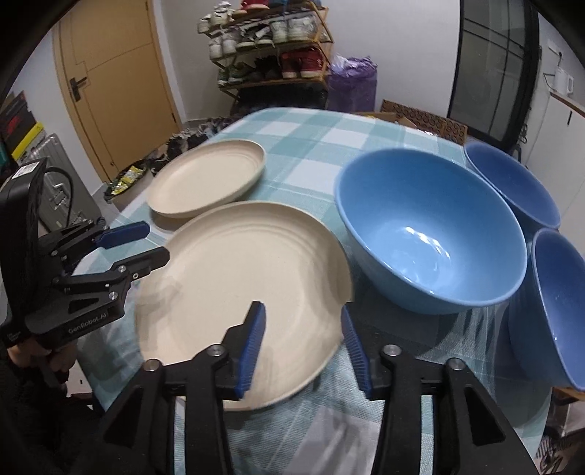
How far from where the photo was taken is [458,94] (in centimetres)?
107.6

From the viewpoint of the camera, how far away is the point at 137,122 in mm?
1252

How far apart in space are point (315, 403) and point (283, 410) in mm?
25

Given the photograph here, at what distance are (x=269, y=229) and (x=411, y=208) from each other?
15.2 cm

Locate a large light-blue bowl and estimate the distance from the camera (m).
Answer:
(431, 238), 0.210 m

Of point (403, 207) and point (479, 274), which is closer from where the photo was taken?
point (479, 274)

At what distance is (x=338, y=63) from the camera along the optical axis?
0.70 meters

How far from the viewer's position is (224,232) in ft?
0.76

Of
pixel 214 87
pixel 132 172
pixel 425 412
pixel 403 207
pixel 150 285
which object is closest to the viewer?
pixel 425 412

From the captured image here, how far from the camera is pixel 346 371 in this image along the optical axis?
0.15m

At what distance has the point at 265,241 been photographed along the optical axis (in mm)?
224

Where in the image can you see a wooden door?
(110, 80)

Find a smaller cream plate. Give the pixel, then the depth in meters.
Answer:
(208, 179), 0.314 meters

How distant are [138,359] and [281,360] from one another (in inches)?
5.82

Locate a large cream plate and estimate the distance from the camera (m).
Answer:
[241, 292], 0.197 m

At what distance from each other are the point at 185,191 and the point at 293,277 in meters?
0.23

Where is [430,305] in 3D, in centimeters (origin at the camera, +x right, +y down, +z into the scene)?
(7.1, 2.9, 10.8)

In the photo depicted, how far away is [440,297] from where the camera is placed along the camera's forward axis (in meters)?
0.10

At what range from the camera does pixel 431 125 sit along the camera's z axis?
0.89m

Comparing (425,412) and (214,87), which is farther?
(214,87)

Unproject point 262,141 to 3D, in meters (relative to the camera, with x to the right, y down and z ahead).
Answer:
(-0.078, -0.216, 0.393)
